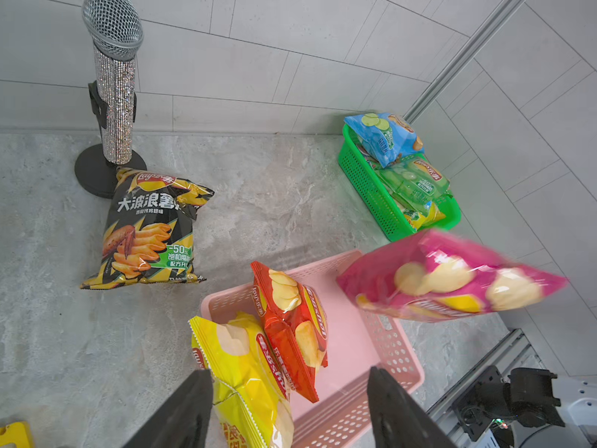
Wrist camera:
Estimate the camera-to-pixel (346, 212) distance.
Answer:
Roughly 68.1 cm.
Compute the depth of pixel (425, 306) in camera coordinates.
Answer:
Roughly 33.9 cm.
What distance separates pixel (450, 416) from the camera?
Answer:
Roughly 51.6 cm.
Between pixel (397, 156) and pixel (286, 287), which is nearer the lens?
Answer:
Pixel (286, 287).
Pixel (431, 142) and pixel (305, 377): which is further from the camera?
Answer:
Pixel (431, 142).
